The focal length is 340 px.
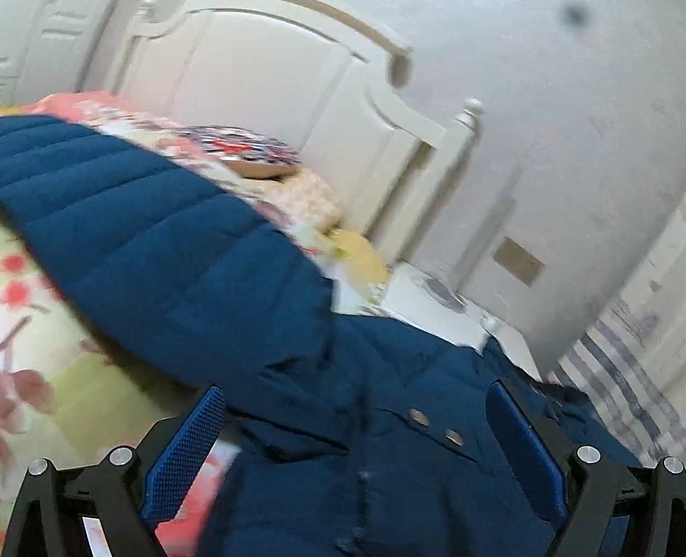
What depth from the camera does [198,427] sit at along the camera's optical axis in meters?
0.086

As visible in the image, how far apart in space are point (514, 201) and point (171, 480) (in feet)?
3.574

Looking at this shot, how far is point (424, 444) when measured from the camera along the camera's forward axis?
181 mm

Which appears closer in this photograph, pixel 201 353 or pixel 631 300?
pixel 201 353

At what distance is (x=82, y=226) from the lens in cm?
15.5

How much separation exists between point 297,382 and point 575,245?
1104mm

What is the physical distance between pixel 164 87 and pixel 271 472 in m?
1.381

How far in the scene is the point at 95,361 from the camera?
13.1 centimetres

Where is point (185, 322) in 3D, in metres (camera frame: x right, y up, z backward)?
(-0.082, -0.022, -0.160)

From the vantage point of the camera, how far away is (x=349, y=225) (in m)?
1.058

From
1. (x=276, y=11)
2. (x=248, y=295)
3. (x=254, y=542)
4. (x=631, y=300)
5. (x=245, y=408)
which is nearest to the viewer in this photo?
(x=254, y=542)

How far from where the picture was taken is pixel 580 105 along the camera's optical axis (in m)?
0.763

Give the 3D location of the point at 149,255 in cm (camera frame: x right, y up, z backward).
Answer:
(-11.3, 1.5, -17.3)

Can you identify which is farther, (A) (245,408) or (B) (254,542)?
(A) (245,408)

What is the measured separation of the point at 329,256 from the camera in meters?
0.385

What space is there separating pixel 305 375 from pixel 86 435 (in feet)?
0.416

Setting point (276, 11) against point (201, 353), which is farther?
point (276, 11)

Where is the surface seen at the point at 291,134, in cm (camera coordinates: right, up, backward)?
(-16.5, 45.9, -99.6)

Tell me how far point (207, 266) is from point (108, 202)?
87mm

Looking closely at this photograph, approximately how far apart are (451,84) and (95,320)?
3.441 feet

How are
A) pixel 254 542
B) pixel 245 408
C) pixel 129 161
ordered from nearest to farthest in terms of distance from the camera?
pixel 254 542 < pixel 245 408 < pixel 129 161

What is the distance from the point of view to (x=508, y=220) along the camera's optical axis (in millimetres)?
966

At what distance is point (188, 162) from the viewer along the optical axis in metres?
0.341
